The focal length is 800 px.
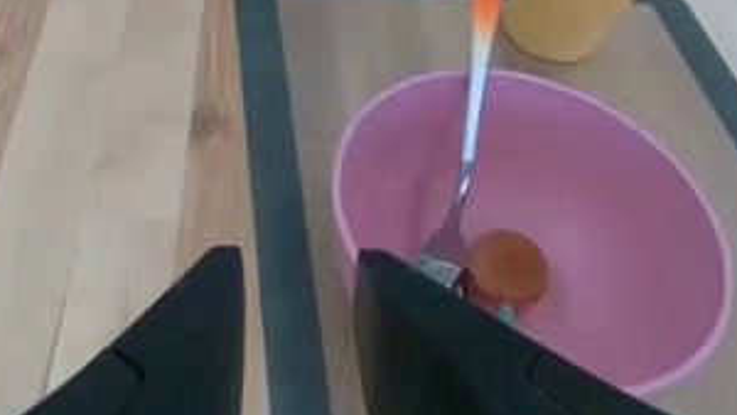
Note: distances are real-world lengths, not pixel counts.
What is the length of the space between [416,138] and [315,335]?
3.74 inches

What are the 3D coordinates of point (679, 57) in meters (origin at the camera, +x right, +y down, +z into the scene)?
(0.184, -0.092, 0.515)

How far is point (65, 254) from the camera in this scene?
0.334 meters

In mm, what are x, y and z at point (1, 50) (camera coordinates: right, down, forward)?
(-196, -83, 394)

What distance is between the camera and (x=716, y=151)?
47.0 centimetres

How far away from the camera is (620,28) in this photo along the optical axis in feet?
1.706

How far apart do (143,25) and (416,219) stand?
19.1 centimetres

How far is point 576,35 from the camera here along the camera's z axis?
0.471 m

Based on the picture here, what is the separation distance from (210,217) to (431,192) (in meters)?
0.101

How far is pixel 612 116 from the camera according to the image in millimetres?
354

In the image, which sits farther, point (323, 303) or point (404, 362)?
point (323, 303)

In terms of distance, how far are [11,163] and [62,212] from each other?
3.9 centimetres

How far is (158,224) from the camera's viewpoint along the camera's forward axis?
355 mm

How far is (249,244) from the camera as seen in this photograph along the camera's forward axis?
0.361m

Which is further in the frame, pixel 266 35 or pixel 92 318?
pixel 266 35

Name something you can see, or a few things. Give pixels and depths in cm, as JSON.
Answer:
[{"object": "orange-handled fork", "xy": [482, 67], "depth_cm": 35.0}]

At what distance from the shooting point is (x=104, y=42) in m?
0.415

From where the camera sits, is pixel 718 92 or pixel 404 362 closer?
pixel 404 362
